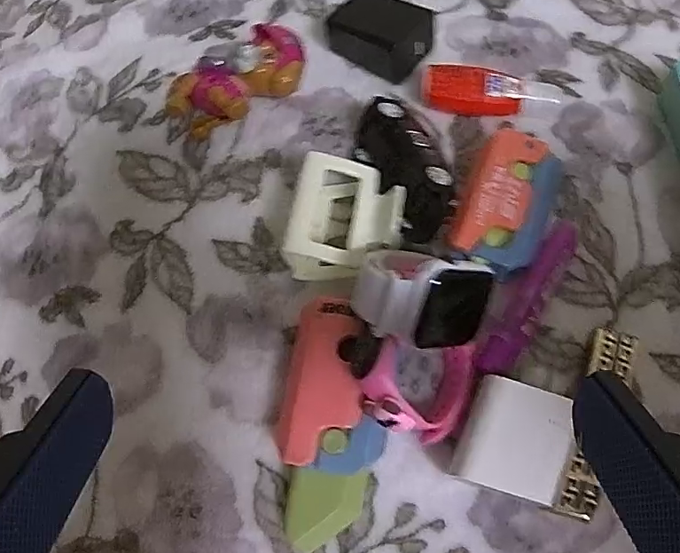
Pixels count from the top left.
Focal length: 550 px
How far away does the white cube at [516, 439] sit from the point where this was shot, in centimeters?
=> 19.1 centimeters.
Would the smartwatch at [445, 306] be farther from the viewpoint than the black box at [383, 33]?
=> No.
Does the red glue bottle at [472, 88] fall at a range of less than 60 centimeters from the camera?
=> Yes.
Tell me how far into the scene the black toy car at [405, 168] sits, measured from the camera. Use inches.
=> 9.4 inches.
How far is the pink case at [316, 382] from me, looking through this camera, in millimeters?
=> 211 millimeters.
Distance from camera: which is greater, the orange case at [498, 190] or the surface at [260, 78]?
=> The surface at [260, 78].
